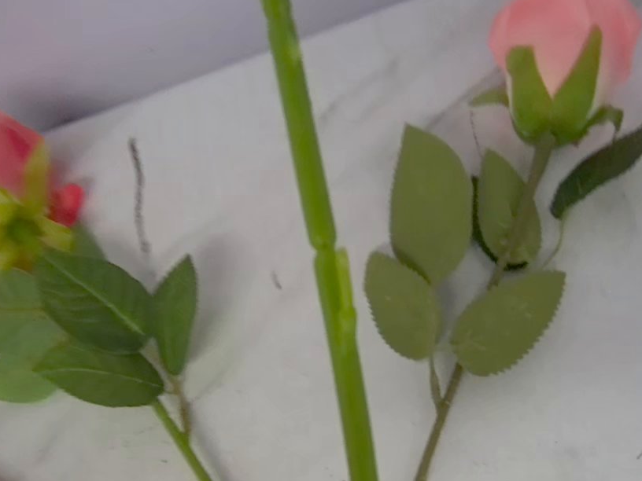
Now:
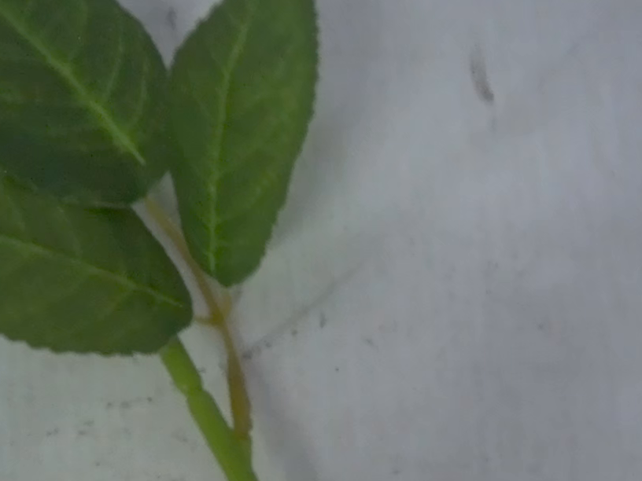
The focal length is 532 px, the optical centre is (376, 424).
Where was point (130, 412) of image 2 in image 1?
[143, 434]
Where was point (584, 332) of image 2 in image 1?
[321, 374]
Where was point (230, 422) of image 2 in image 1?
[181, 429]
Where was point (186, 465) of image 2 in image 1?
[166, 452]
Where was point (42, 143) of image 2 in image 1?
[105, 333]
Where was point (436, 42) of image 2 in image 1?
[256, 269]
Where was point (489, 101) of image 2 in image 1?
[278, 289]
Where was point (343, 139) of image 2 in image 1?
[223, 312]
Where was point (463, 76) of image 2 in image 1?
[268, 281]
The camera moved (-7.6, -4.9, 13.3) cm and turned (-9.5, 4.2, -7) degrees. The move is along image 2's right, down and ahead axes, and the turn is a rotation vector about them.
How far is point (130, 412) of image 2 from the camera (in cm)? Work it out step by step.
Same point in image 1: (143, 434)
Lens distortion: small
Without the rotation = (143, 434) rotated by (9.5, -4.2, 7) degrees = (97, 311)
Disparity in y = 311 − 412 = -101 px
Pixels from centre = 311 − 424 = -113 px
Depth = (focal length × move down − pixels from centre × move ahead) ÷ disparity = (532 × (-4.9) − (-113) × 13.3) ÷ (-101) = (-2606.8 − (-1502.9)) ÷ (-101) = -1103.9 ÷ (-101) = 10.9 cm
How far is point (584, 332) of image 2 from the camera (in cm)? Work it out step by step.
Same point in image 1: (321, 374)
Lens distortion: small
Without the rotation = (321, 374) rotated by (9.5, -4.2, 7) degrees = (291, 273)
Disparity in x = 291 − 584 = -293 px
Pixels from centre = 291 − 376 = -85 px
Depth = (focal length × move right − pixels from centre × move ahead) ÷ disparity = (532 × (-7.6) − (-85) × 13.3) ÷ (-293) = (-4043.2 − (-1130.5)) ÷ (-293) = -2912.7 ÷ (-293) = 9.9 cm
